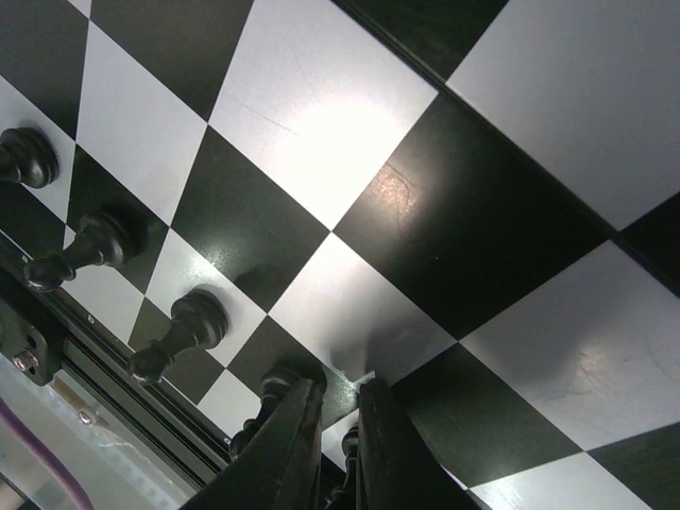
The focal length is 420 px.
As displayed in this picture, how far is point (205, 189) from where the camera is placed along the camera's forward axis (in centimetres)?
8.8

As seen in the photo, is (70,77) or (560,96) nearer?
(560,96)

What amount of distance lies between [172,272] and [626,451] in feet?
0.345

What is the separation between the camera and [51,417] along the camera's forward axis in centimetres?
28.5

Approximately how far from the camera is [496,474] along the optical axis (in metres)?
0.091

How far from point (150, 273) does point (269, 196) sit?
0.171ft

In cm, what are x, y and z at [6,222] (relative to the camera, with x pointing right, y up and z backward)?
(-11.1, 1.1, -13.7)

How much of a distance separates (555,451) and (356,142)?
7.0cm

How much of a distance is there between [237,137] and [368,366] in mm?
55

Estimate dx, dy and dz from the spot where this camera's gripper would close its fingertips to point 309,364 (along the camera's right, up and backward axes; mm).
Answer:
(-9, 7, -6)

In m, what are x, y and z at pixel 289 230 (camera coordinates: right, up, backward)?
(-0.010, 0.005, -0.083)

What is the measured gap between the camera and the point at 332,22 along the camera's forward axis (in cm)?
6.0

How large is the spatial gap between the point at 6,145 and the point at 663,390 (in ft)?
0.486

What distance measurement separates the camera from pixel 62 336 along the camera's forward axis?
0.698 feet

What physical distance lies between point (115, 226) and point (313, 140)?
6.3 centimetres

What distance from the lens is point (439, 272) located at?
0.238 feet

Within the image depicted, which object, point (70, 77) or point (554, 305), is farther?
point (70, 77)

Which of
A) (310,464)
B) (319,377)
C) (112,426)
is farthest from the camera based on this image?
(112,426)

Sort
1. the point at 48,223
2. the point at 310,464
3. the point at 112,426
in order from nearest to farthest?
the point at 310,464 < the point at 48,223 < the point at 112,426

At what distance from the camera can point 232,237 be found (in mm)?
92

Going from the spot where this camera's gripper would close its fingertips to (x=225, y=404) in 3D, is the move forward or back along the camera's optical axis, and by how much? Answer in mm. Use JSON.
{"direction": "forward", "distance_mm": 34}

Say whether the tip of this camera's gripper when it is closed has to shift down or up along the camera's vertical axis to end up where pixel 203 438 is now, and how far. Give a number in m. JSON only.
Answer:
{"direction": "down", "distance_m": 0.055}

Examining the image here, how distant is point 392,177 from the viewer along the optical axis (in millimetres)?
68

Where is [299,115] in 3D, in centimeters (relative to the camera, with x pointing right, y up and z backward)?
(-0.7, 2.3, -7.0)

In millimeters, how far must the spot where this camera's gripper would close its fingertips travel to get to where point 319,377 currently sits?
10

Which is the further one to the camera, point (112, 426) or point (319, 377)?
point (112, 426)

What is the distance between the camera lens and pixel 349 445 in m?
0.106
